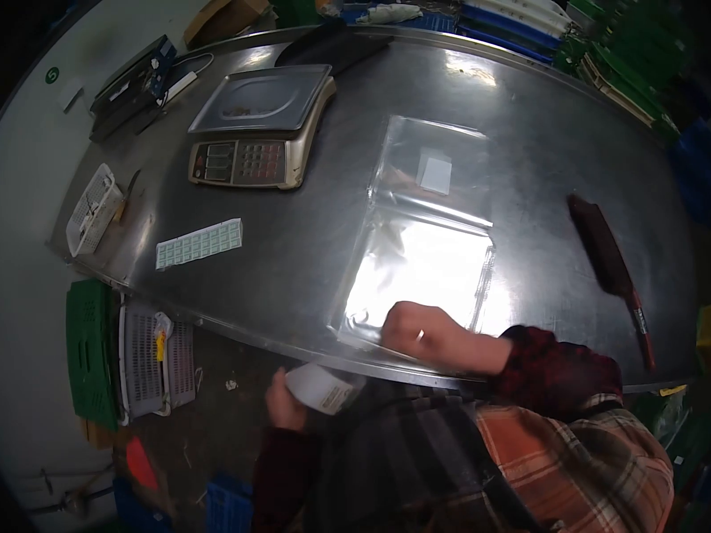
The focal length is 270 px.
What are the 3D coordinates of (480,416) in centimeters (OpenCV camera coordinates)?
(12.3, 15.0, 22.2)

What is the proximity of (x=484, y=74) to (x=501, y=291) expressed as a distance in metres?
0.716

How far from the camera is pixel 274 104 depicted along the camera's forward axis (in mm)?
532

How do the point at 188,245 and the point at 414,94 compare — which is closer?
the point at 188,245

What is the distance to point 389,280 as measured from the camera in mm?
508

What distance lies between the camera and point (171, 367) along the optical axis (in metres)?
1.030

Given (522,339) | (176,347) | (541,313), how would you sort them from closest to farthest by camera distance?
(522,339), (541,313), (176,347)

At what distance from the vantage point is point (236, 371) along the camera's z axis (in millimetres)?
1251

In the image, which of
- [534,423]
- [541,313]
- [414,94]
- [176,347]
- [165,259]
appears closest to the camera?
[534,423]

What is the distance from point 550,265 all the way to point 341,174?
512mm

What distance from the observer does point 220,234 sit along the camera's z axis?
573mm

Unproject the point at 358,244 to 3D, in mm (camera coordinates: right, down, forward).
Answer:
(5, -43, 535)

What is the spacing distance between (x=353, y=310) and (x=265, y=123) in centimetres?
44.2

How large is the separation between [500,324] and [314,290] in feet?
1.208

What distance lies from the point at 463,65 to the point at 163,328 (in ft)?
5.200

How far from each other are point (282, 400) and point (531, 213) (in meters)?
0.626

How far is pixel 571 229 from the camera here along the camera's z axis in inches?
19.80

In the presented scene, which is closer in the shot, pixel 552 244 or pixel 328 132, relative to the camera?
pixel 552 244

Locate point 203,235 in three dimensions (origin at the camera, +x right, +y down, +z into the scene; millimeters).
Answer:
(-364, -76, 577)

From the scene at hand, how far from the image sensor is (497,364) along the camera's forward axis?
287 mm

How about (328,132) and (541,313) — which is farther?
(328,132)

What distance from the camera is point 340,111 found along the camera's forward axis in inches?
25.12

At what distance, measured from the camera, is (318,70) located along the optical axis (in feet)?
1.809
